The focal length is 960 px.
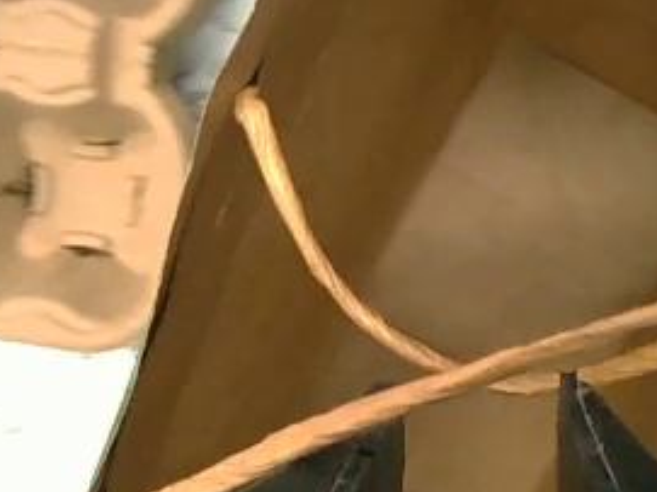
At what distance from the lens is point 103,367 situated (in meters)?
0.435

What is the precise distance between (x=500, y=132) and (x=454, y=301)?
7.4 cm

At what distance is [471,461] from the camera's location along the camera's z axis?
0.409m

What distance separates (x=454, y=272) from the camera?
40.1 cm

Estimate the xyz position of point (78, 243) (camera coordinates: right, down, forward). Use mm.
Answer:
(-99, -1, 407)

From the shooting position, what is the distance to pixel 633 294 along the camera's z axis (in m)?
0.392

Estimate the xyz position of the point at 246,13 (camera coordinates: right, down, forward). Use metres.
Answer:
(-0.033, -0.096, 0.408)

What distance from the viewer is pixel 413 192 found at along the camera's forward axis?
0.392 metres

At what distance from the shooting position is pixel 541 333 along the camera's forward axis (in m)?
0.399

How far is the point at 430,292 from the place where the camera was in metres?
0.402

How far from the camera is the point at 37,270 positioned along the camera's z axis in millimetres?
396

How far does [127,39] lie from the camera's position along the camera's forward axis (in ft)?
1.169

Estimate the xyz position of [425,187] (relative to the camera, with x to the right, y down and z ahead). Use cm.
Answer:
(4.1, -2.4, 39.5)
